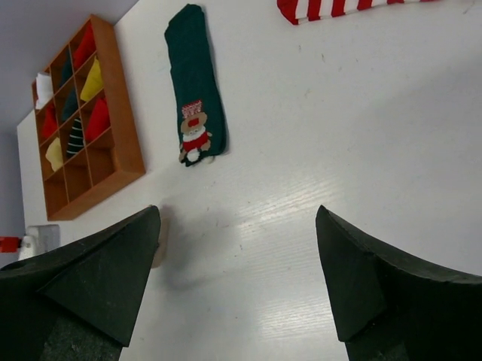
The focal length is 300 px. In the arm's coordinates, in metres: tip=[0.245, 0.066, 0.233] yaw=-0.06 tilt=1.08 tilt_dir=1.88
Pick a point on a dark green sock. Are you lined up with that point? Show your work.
Dark green sock: pixel (201, 122)
Where the gripper would land if lowered straight down: (354, 210)
Error right in the image ≈ -0.219 m
Error up in the image ≈ 0.132 m
Image right, in the arm's axes = (cos(yaw), sin(yaw)) = (cos(-0.06), sin(-0.06)) = (0.998, -0.060)
Image up, in the arm's axes = (-sin(yaw), cos(yaw)) = (0.060, 0.998)
Move = error right × image right + error up × image up = -0.219 × (0.998, -0.060) + 0.132 × (0.060, 0.998) = (-0.211, 0.145) m
Goal = tip + move = (0.245, 0.066) + (-0.211, 0.145) = (0.034, 0.211) m
Length of the move = √((-0.211)² + 0.145²) = 0.256 m
Lined up (within 0.02 m)? 0.256 ≥ 0.02, so no
